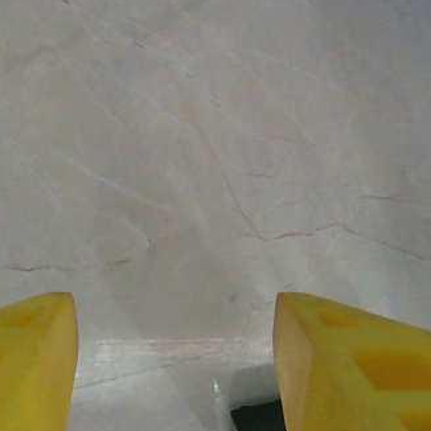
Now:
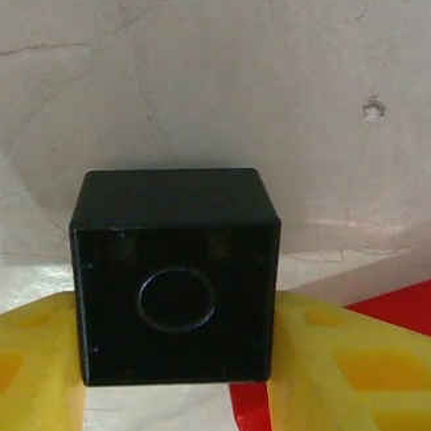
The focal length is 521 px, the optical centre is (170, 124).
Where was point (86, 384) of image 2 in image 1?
on the gripper
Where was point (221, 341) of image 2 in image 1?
out of view
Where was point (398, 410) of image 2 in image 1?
on the gripper
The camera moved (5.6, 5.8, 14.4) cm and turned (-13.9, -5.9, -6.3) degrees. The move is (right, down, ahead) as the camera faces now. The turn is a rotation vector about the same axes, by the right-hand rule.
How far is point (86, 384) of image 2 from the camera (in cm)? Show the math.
Match in image 1: it moves with the camera, so can't triangulate
Estimated depth ≈ 8.7 cm
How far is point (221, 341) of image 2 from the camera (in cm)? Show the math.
Match in image 1: out of view, so can't triangulate
Estimated depth ≈ 8.5 cm
